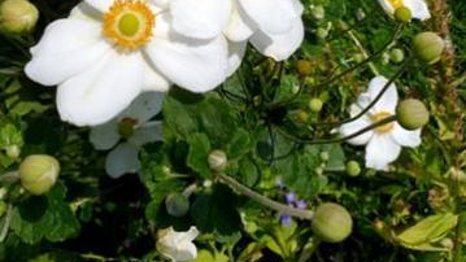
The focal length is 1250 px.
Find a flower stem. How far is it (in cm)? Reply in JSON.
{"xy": [265, 199], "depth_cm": 43.0}
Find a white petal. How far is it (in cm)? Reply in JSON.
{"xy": [101, 90], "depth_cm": 42.0}
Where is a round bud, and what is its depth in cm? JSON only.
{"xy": [331, 222], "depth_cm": 41.5}
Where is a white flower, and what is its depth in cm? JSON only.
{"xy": [118, 42], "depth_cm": 42.7}
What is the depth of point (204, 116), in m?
0.440
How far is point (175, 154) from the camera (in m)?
0.447
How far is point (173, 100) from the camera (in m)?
0.439
